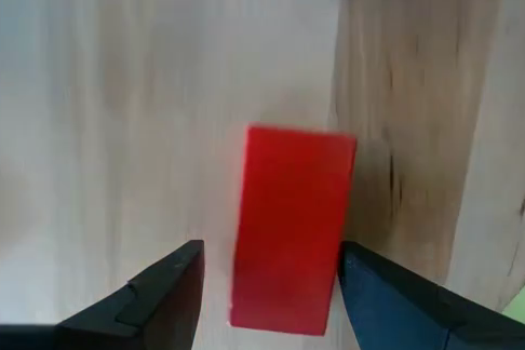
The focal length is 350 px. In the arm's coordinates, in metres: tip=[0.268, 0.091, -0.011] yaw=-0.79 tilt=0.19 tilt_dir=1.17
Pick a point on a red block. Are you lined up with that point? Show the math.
Red block: at (292, 228)
Going straight down, the gripper lands at: (277, 258)
Error right in the picture ≈ 0.003 m
Error up in the picture ≈ 0.013 m
Picture right, in the arm's axes = (cos(yaw), sin(yaw)) = (cos(-0.79), sin(-0.79)) = (0.704, -0.710)
Picture up, in the arm's axes = (-sin(yaw), cos(yaw)) = (0.710, 0.704)
Move = error right × picture right + error up × picture up = 0.003 × (0.704, -0.710) + 0.013 × (0.710, 0.704) = (0.011, 0.007) m
Goal = tip + move = (0.268, 0.091) + (0.011, 0.007) = (0.279, 0.098) m
Distance to move = √(0.011² + 0.007²) = 0.013 m
Lined up (within 0.02 m)? 0.013 < 0.02, so yes
